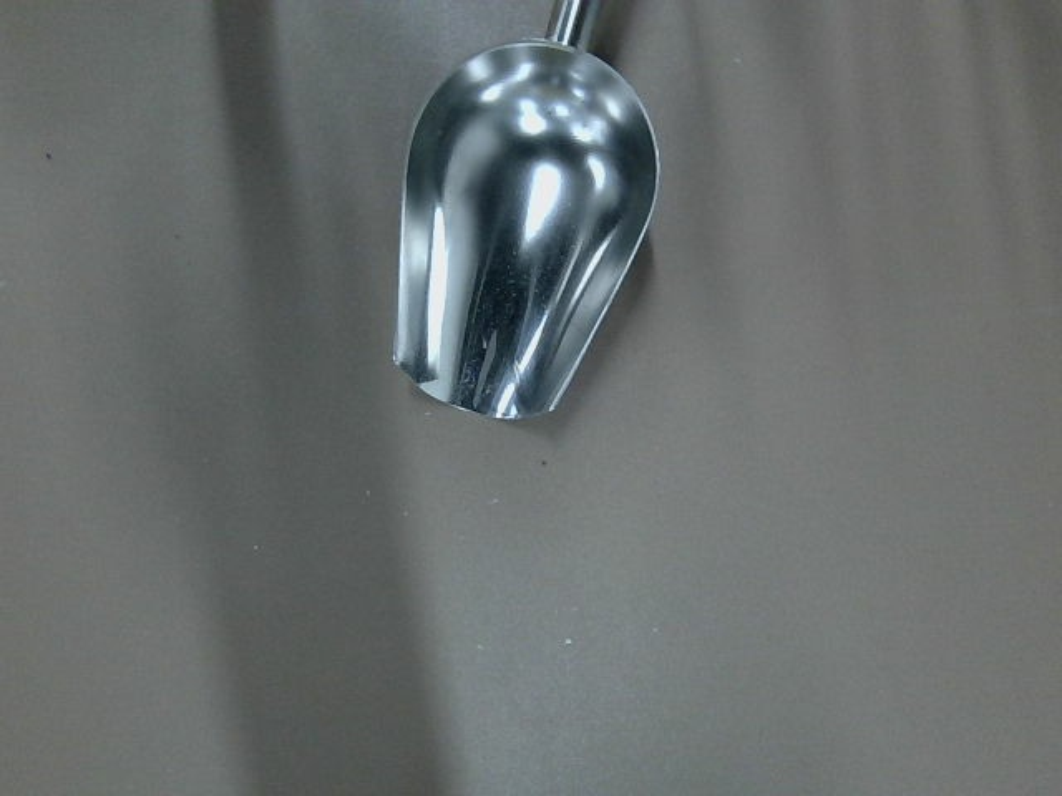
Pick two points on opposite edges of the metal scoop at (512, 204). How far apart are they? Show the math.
Physical span: about 9.5 cm
Opposite edges: (404, 188), (647, 224)
Span in the image = sqrt((647 - 404)^2 + (224 - 188)^2) = 246 px
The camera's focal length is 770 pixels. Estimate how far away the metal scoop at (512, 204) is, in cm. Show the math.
Depth = focal length * physical span / span in the image = 770 * 9.5 / 246 = 29.7 cm
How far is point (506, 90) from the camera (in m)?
0.29
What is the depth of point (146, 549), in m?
0.33
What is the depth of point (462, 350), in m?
0.31
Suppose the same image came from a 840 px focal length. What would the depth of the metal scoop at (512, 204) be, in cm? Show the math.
Depth = focal length * physical span / span in the image = 840 * 9.5 / 246 = 32.4 cm
